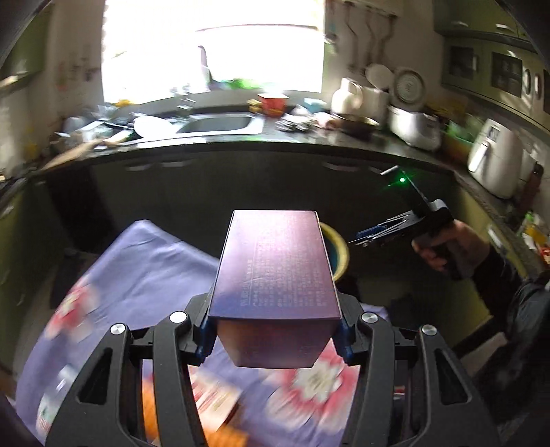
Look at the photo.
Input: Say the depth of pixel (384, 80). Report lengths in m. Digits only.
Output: 0.835
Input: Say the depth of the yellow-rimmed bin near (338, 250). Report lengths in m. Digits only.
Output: 0.495
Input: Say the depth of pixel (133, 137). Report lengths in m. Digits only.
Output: 0.767
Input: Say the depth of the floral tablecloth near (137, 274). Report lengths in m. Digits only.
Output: 0.328
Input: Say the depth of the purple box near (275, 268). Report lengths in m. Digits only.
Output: 0.096
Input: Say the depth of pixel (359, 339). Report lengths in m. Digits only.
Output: 0.068
